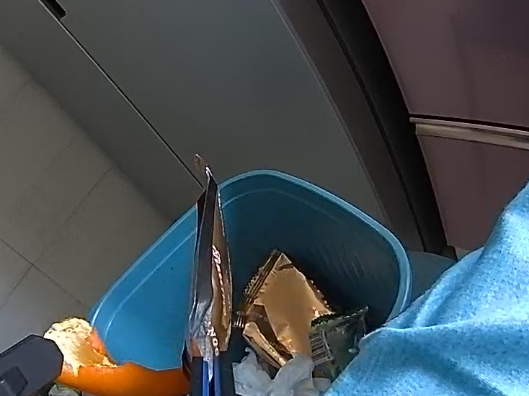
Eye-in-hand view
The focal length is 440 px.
Would you mind estimating how wide the gold wrapper @ x=280, y=300 is?
1. 6.6 cm 2. 13.3 cm
1. 6.6 cm
Estimate the distance from the camera to the gold wrapper @ x=280, y=300.
1. 12.0 cm 2. 19.7 cm 3. 7.3 cm 4. 32.5 cm
4. 32.5 cm
Which is nearer to us in this shot, the blue bin @ x=352, y=258 or the teal cloth?
1. the teal cloth 2. the blue bin
1. the teal cloth
